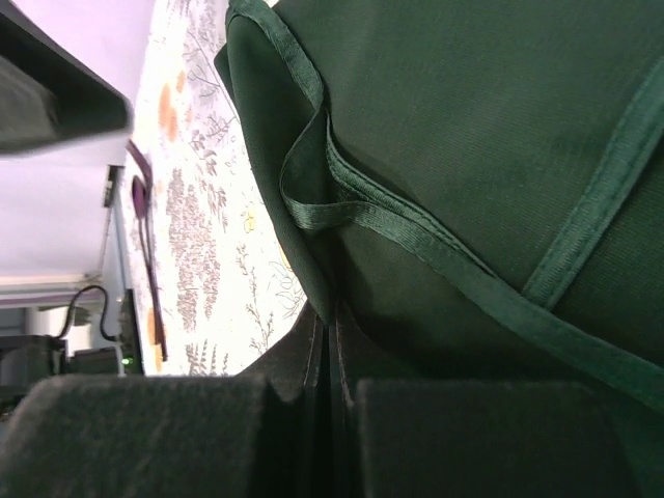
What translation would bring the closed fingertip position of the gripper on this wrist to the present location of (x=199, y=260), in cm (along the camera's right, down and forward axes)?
(-9.4, -1.4, 14.4)

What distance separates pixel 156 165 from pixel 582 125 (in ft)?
1.316

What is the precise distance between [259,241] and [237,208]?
0.037 meters

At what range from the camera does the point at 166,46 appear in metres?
0.378

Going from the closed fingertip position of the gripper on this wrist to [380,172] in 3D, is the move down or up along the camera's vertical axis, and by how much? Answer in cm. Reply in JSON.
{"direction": "up", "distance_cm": 4.4}

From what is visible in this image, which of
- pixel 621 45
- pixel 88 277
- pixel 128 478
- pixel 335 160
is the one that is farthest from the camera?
pixel 88 277

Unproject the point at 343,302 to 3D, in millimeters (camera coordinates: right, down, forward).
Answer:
(4, 16, 133)

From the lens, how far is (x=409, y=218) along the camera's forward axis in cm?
11.3

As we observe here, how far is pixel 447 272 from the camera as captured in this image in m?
0.102

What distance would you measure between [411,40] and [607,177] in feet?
0.214

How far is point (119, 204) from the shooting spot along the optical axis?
23.05 inches

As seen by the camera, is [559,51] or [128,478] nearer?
[128,478]

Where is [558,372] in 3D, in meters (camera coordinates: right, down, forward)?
(0.046, 0.024, 0.082)

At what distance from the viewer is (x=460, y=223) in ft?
0.332

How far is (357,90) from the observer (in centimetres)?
13.0

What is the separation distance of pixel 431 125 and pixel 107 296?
0.699 metres

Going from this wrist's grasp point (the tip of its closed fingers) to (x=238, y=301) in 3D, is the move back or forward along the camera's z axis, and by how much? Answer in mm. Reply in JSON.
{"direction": "forward", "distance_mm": 88}

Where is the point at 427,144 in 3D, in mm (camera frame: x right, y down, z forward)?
(26, -29, 109)

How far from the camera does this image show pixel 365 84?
12.7 cm

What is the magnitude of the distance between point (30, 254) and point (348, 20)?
770 millimetres

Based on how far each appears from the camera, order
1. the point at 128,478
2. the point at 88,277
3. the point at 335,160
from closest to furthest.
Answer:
the point at 128,478 → the point at 335,160 → the point at 88,277

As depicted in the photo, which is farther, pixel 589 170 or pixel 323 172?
pixel 323 172

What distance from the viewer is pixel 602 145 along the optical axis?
0.075 m

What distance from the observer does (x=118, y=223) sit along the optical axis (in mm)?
592

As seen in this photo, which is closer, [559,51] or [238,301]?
[559,51]

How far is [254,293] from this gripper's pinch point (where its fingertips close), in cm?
8.1

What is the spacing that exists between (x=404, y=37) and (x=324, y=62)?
0.037 meters
